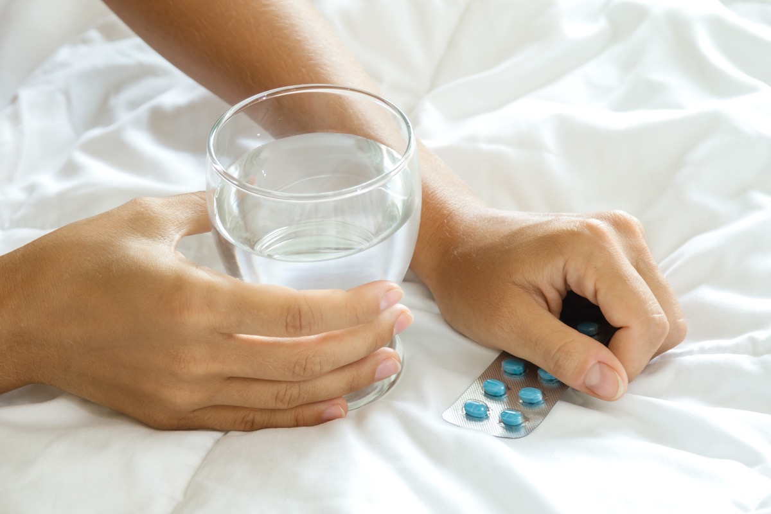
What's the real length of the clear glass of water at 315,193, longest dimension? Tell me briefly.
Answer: I'd say 11.8 centimeters.
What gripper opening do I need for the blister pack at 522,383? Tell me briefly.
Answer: Approximately 3.0 centimeters.
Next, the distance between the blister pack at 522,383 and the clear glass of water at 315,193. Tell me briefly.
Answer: Best guess: 12.5 centimeters.
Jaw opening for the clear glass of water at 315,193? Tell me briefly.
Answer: I'd estimate 8.2 centimeters.
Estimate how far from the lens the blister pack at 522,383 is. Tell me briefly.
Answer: The depth is 49.8 centimeters.
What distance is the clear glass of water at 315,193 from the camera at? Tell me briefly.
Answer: It's 43.6 centimeters away.
